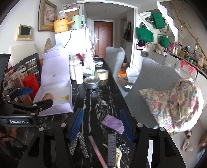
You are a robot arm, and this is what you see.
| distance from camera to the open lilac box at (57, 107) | 0.307 meters. |
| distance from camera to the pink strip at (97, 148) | 0.205 meters. |
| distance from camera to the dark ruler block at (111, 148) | 0.185 meters. |
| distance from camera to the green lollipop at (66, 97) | 0.391 meters. |
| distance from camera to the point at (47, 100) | 0.127 meters. |
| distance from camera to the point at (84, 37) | 0.937 meters. |
